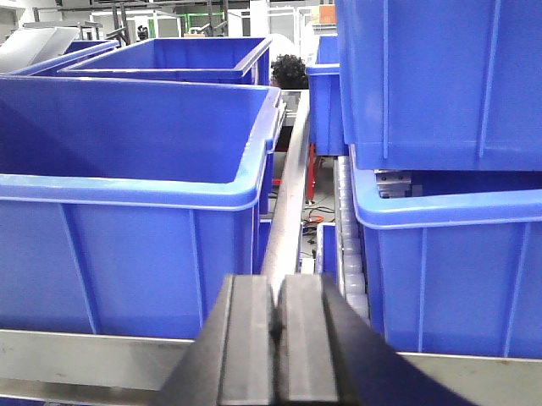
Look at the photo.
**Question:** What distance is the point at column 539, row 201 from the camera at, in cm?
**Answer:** 25.9 centimeters

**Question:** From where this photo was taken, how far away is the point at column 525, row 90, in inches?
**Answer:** 12.4 inches

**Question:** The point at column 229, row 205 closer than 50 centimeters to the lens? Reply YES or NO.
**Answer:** YES

